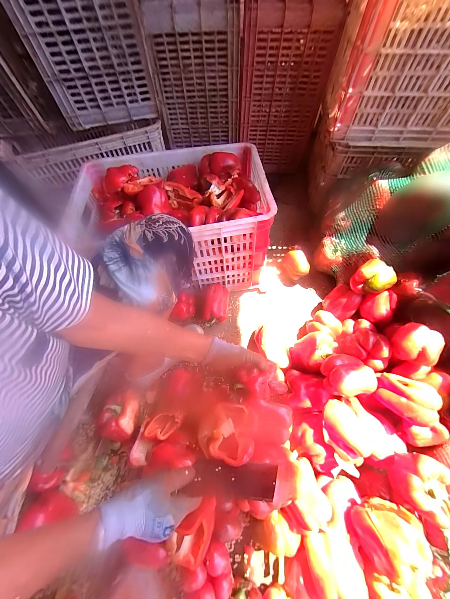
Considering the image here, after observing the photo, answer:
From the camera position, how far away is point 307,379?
548 mm

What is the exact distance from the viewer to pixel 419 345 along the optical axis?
477 mm

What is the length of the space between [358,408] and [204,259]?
19.73 inches

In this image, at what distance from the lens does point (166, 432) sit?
49.9 cm

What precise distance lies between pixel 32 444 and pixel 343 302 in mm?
726

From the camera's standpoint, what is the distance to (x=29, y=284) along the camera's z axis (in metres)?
0.196

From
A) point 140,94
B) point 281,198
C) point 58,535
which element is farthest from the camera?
point 281,198

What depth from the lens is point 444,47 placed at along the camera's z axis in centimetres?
50.9

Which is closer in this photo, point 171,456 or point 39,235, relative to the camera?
point 39,235

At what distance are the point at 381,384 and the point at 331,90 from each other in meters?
0.898

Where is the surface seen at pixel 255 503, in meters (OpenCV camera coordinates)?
(0.053, 0.351, 0.379)

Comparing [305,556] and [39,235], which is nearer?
[39,235]

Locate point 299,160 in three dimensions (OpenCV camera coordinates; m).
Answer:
(0.338, -0.631, 0.998)

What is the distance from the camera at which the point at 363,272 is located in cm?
58.7

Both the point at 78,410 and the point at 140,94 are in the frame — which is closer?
the point at 78,410

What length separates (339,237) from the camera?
0.678m

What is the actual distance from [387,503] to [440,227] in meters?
0.589

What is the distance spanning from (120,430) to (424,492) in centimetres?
60.2

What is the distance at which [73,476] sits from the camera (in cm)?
54.1

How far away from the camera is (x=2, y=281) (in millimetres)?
173

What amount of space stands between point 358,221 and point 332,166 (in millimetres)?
283

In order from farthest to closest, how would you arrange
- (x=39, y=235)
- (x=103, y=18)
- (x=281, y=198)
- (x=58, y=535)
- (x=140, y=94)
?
(x=281, y=198) > (x=140, y=94) > (x=103, y=18) > (x=58, y=535) > (x=39, y=235)

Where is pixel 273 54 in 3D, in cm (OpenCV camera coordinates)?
(15.4, -77.2, 69.5)
